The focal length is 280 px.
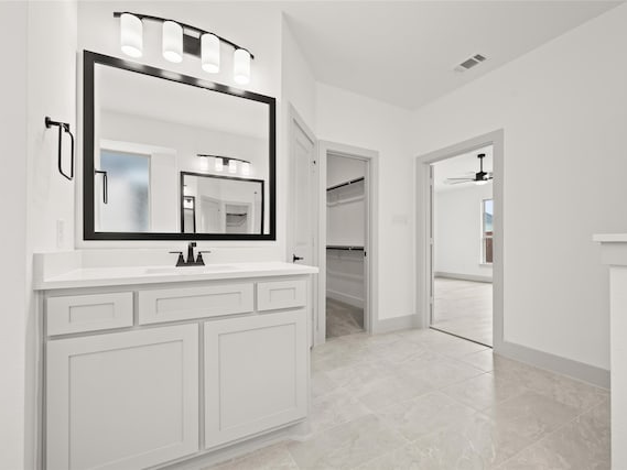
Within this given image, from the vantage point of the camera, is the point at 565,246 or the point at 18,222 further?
the point at 565,246

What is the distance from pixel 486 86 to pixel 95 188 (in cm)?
356

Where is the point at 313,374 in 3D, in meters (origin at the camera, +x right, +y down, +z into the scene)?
(-0.01, 1.15, 2.27)

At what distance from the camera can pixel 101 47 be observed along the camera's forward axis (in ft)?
5.10

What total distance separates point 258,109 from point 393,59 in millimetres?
1622

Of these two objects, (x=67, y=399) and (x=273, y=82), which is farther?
(x=273, y=82)

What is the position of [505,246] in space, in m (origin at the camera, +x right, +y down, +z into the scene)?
(1.85, 0.11, 2.75)

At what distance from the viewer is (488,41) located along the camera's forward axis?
248 centimetres

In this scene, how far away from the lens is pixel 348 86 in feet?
10.3

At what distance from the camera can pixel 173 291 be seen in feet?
4.02

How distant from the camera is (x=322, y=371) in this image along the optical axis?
2341 mm

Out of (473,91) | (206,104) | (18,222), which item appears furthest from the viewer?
(473,91)

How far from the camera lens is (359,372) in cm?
233

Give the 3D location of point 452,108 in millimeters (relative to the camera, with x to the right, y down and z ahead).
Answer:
(1600, -1468, 3264)

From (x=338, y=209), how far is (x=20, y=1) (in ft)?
14.5

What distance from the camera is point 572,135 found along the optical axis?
2314 mm

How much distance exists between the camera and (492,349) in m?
2.86

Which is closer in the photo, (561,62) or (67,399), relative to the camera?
(67,399)

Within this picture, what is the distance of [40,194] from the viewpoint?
1.09 m

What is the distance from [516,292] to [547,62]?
2.06m

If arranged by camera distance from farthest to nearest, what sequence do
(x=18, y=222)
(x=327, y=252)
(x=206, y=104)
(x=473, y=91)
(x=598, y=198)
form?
(x=327, y=252) > (x=473, y=91) > (x=598, y=198) > (x=206, y=104) > (x=18, y=222)

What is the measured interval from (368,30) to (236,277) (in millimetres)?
2319

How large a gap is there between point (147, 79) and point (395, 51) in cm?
215
